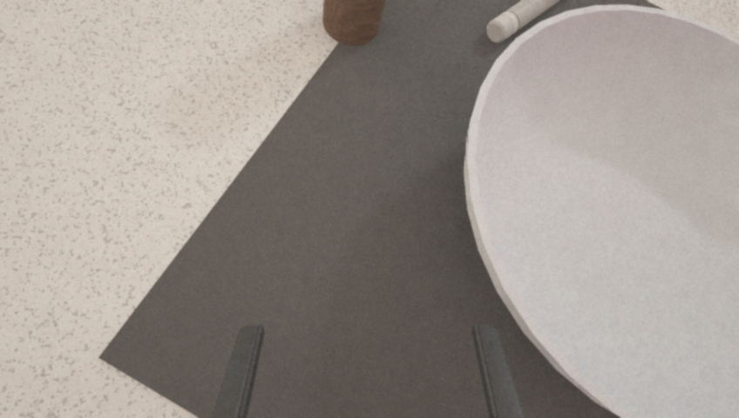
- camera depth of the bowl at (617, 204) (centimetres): 19.6
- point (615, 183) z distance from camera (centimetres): 20.0
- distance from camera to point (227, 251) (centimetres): 16.5
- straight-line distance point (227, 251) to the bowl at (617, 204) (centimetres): 17.6
